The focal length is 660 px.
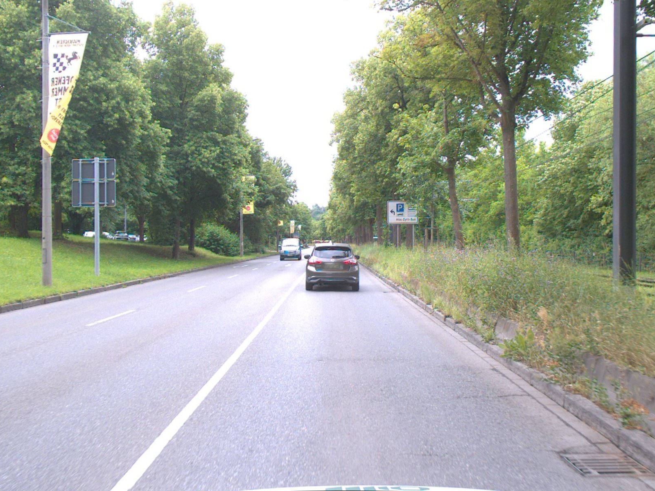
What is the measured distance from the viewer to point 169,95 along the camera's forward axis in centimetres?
4468

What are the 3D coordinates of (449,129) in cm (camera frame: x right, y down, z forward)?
(457, -414, 2466)

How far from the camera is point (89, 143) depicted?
33.2 meters

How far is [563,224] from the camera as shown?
183 feet

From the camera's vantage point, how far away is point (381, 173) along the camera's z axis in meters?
36.5

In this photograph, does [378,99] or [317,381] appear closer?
[317,381]

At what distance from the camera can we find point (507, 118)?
1718cm

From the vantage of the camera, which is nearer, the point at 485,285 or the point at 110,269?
the point at 485,285

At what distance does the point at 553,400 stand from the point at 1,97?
34.3 metres

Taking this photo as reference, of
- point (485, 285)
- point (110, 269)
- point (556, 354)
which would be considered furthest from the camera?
point (110, 269)

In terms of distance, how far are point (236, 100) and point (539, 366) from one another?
132ft

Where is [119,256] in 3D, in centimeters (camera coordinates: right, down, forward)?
(-1134, 59, 3632)

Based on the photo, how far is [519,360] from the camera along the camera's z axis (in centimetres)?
813

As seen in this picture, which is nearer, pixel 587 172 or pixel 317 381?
pixel 317 381

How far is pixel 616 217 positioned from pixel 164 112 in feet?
118

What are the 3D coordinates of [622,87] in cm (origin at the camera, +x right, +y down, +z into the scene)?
(599, -306, 1327)

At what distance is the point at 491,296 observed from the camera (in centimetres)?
1109

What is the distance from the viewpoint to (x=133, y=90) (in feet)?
109

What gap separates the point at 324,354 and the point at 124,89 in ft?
91.9

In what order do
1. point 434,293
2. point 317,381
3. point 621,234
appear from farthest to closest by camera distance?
point 434,293 > point 621,234 > point 317,381

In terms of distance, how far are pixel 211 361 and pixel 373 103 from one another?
101 feet

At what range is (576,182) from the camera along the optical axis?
4739 cm

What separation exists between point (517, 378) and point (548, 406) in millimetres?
1287
